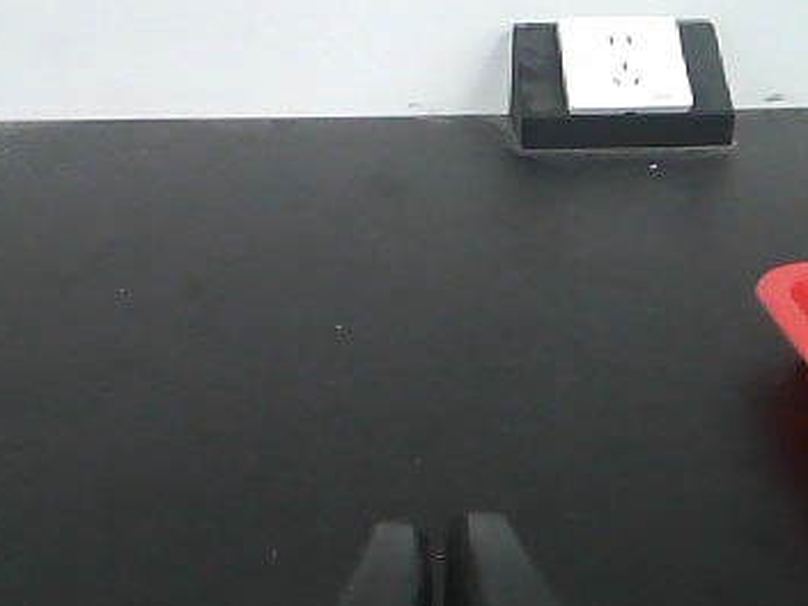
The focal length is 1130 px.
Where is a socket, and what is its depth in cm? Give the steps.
Position in the image: (625, 65)
Edge pixels: (563, 65), (685, 65)
Size in the image = 685 - 563 = 122 px
Actual size ≈ 8.5 cm
Depth = focal length · actual size / size in the image = 1130 · 8.5 / 122 = 78.7 cm
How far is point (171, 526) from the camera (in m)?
0.400
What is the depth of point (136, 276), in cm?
59.1
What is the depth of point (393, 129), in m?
0.823
